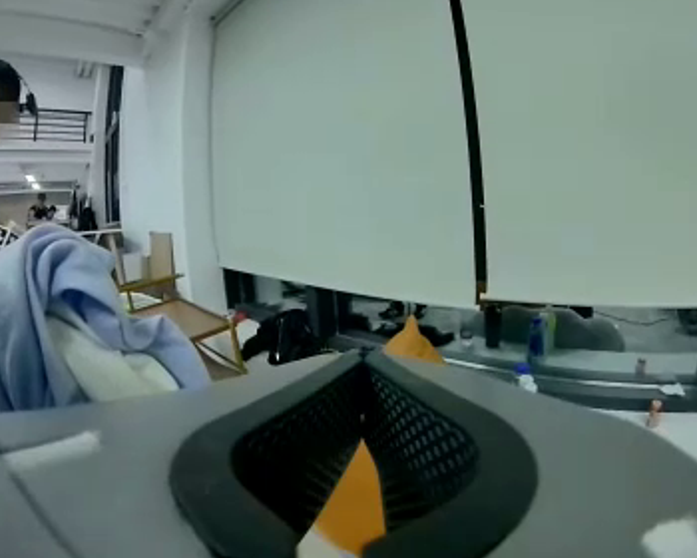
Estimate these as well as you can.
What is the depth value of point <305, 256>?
1465 millimeters
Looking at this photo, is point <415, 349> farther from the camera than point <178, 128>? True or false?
False
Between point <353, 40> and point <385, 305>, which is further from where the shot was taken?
Point <385, 305>
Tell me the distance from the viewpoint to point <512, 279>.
871 millimeters
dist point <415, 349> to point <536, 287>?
463 millimeters
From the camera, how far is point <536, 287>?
826 millimeters
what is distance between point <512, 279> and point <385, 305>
1116 millimeters
